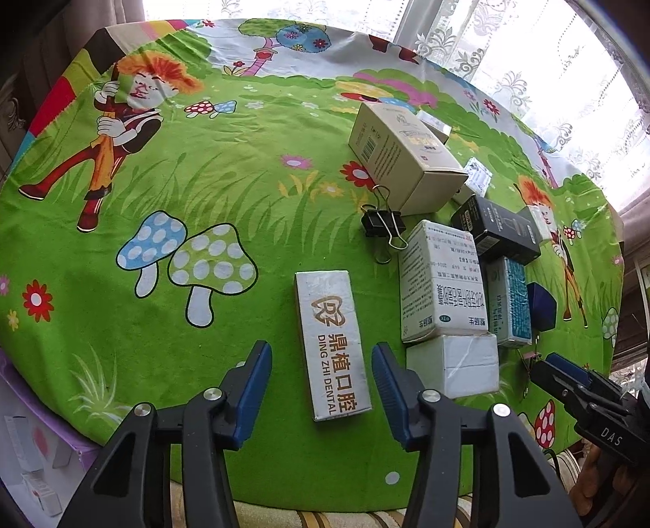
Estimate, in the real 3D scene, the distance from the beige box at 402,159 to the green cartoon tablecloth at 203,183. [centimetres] Estimated: 14.8 cm.
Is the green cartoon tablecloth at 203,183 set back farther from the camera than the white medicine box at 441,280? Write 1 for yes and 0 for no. 1
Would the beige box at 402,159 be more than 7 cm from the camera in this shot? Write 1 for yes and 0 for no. 1
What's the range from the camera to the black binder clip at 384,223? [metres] I'd estimate 0.154 m.
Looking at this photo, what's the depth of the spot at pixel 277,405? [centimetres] Somewhere near 12.1 cm.
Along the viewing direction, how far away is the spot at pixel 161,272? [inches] 5.3 in.
